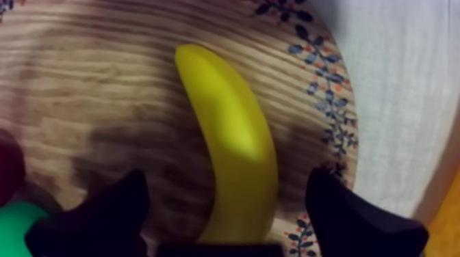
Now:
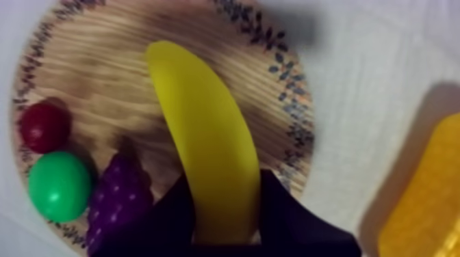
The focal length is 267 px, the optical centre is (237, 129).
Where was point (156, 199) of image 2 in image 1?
[151, 247]
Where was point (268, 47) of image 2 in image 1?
[284, 17]
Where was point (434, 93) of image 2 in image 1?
out of view
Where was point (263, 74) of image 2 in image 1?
[280, 58]
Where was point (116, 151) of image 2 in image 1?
[84, 191]
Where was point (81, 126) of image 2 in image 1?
[35, 163]
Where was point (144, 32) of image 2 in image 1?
[95, 19]
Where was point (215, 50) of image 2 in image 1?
[203, 29]
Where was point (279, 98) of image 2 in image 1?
[308, 92]
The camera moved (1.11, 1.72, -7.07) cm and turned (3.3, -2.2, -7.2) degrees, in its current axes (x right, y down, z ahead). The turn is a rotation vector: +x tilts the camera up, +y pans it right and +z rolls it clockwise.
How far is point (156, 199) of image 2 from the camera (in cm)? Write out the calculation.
Match in image 1: (151, 247)
Lens distortion: too large to triangulate
Depth by eye ≈ 22.8 cm
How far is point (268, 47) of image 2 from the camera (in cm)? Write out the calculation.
Match in image 1: (284, 17)
Lens distortion: too large to triangulate
Depth by eye ≈ 19.8 cm
